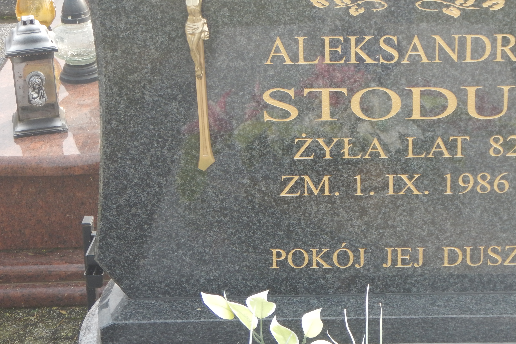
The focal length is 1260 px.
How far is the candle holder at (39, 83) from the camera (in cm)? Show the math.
Edge pixels: (27, 15), (40, 134)
True span ~ 30.2 cm
Span in pixels = sqrt((40 - 27)**2 + (134 - 15)**2) = 120 px
Distance from the camera = focal length * true span / span in pixels = 1260 * 30.2 / 120 = 317.1 cm
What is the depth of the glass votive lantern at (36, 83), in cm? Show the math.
Edge pixels: (27, 15), (41, 133)
True span ~ 30.1 cm
Span in pixels = sqrt((41 - 27)**2 + (133 - 15)**2) = 119 px
Distance from the camera = focal length * true span / span in pixels = 1260 * 30.1 / 119 = 318.7 cm
